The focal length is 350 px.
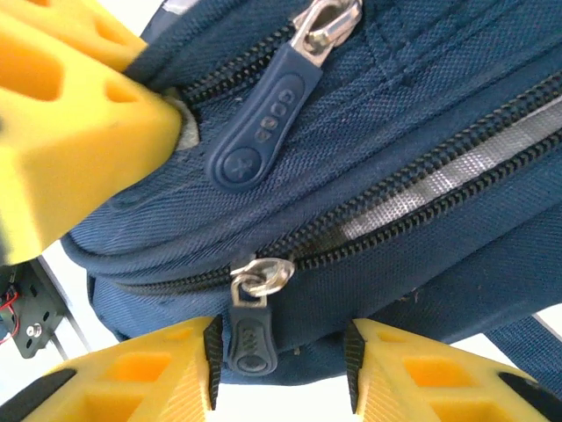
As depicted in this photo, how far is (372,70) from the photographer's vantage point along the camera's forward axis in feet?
0.23

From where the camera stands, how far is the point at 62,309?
1.108 feet

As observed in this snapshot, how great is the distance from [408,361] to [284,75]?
0.06m

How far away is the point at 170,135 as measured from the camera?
0.243 ft

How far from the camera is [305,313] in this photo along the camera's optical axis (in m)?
0.09

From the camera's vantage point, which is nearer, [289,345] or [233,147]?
[233,147]

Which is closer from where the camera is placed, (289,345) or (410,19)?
(410,19)

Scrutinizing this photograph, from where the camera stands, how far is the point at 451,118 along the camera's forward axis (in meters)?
0.07

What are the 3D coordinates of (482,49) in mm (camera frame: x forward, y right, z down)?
(68, 41, -32)

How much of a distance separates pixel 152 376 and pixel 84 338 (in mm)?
302

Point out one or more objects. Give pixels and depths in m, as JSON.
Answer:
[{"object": "backpack", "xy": [421, 105], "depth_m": 0.070}]

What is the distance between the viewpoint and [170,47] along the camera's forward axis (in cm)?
6.7

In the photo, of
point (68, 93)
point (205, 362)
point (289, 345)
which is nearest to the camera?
point (68, 93)

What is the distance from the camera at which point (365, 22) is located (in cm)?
6.9

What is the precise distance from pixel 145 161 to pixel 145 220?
17 millimetres

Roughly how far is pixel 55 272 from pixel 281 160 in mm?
365

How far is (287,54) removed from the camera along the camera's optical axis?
0.07 m

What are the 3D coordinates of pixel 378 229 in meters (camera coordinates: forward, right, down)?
(0.080, 0.023, 0.005)
